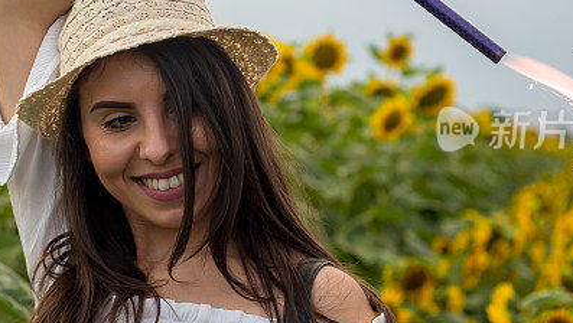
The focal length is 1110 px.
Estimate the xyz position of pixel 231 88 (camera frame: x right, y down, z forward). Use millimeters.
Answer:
(-67, -90, 1364)

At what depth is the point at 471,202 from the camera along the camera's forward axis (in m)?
5.06

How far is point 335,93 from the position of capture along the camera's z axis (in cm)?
476

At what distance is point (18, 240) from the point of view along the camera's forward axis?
252cm

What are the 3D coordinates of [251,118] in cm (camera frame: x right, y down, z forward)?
(-4, -5, 139)

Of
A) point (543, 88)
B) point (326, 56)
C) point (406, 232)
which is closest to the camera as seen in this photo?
point (543, 88)

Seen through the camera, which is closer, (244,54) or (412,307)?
(244,54)

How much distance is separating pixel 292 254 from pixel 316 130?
9.94 feet

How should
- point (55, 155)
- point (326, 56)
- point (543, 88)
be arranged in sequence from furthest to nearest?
1. point (326, 56)
2. point (55, 155)
3. point (543, 88)

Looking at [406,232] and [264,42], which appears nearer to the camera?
[264,42]

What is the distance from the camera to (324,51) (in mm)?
4788

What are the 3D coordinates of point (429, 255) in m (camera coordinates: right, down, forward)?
(0.46, 0.30, 3.64)

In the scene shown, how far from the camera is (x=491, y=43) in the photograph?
4.03 feet

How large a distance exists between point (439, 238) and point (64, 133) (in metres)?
2.59

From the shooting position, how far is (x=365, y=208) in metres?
3.94

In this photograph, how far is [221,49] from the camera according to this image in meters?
1.39

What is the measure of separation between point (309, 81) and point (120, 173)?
316 cm

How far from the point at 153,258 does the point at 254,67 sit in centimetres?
28

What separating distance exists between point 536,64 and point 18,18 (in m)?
0.67

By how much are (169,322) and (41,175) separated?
0.32 metres

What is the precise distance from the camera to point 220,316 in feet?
4.34

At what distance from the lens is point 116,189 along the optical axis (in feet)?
4.51

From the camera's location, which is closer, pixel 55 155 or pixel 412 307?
pixel 55 155
